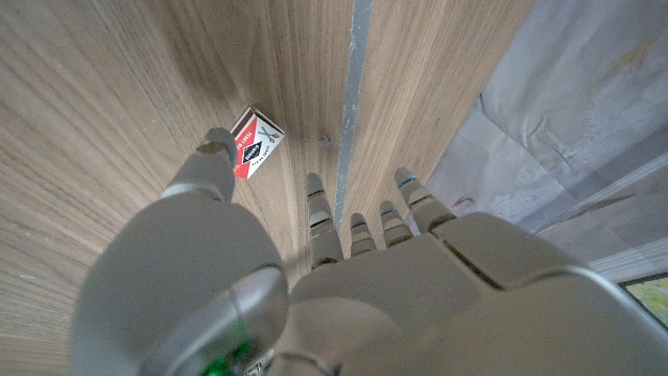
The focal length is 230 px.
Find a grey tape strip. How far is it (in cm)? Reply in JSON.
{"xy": [360, 30], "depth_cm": 18.6}
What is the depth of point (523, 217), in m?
0.377
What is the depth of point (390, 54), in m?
0.220
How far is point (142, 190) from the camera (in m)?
0.183
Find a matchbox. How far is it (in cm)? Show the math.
Pixel: (258, 135)
Endpoints: (232, 130), (265, 158)
Size in pixels = √((265 - 232)² + (158 - 130)²) = 43 px
Real size ≈ 3.5 cm
Distance = focal length × real size / size in pixels = 230 × 3.5 / 43 = 18.7 cm
